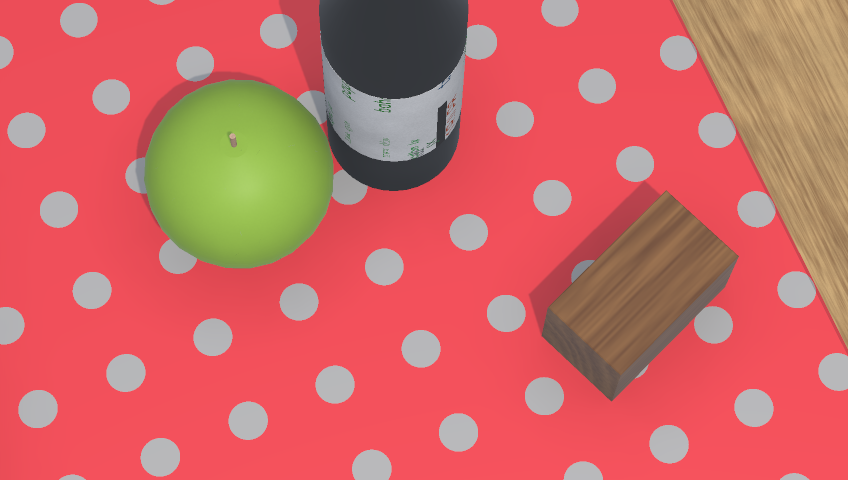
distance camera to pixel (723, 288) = 109.0 cm
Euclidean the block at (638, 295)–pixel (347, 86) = 15.6 cm
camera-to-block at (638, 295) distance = 104.1 cm
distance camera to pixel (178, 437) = 106.8 cm
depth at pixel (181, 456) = 106.5 cm
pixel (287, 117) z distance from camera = 104.1 cm
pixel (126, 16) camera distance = 112.8 cm
